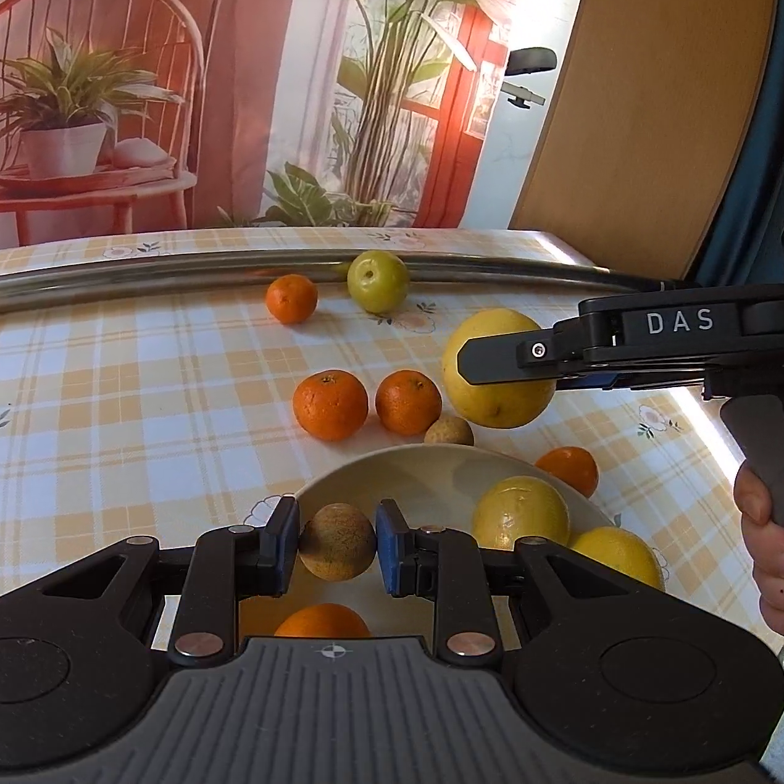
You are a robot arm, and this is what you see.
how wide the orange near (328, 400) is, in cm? 3.9 cm
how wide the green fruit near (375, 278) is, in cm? 4.7 cm
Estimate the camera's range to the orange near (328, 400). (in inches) 9.1 in
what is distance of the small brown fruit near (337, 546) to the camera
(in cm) 12.8 cm
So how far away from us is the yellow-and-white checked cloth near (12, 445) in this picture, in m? 0.204 m
